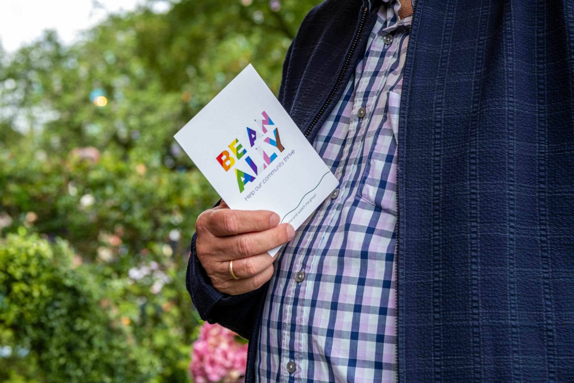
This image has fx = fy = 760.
| depth to the jacket cuff at (207, 289) | 0.834 meters |
| depth of the jacket zipper at (340, 73) | 0.846 meters |
| the shirt chest pocket at (382, 160) camera range | 0.753 meters |
